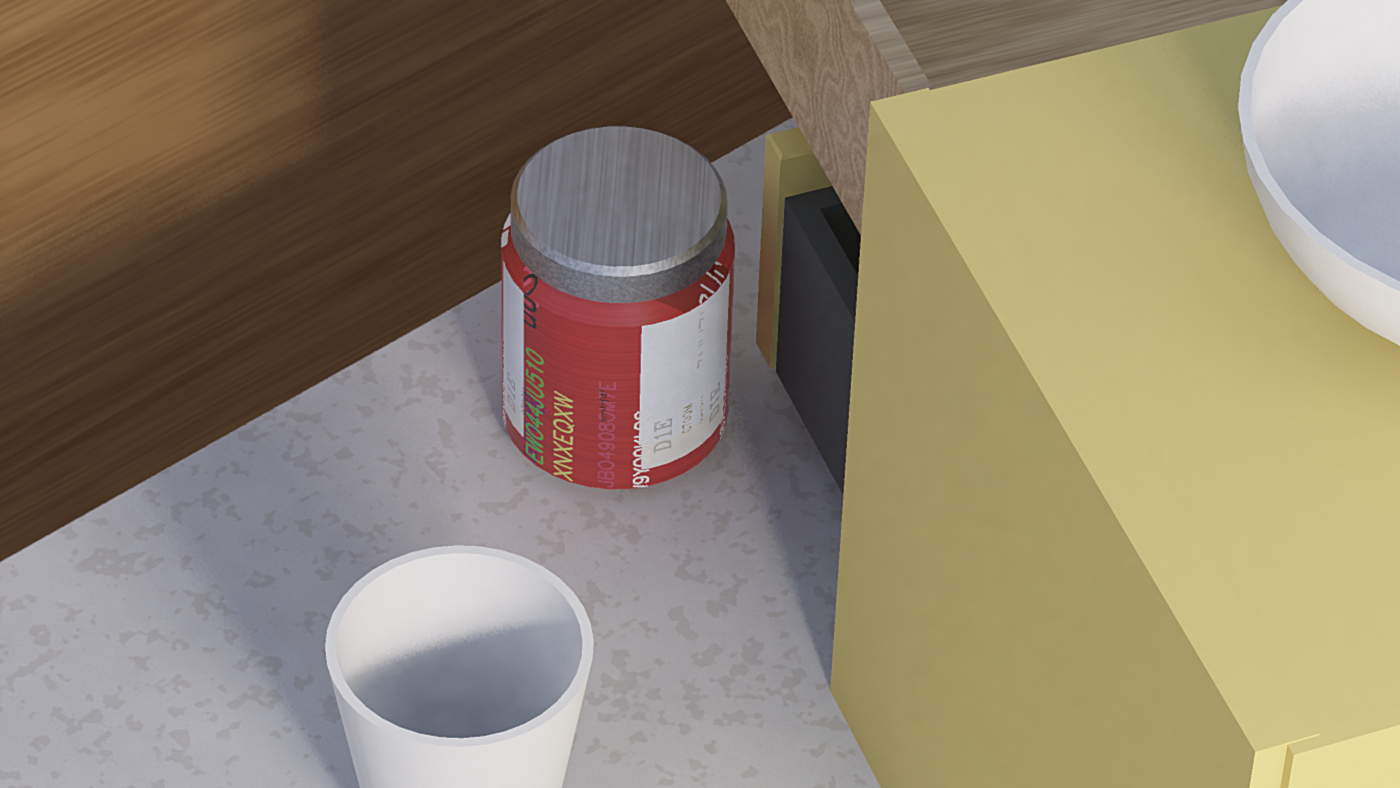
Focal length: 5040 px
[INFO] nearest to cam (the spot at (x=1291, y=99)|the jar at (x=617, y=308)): the spot at (x=1291, y=99)
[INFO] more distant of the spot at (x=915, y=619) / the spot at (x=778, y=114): the spot at (x=778, y=114)
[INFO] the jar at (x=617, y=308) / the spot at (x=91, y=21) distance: 0.26 m
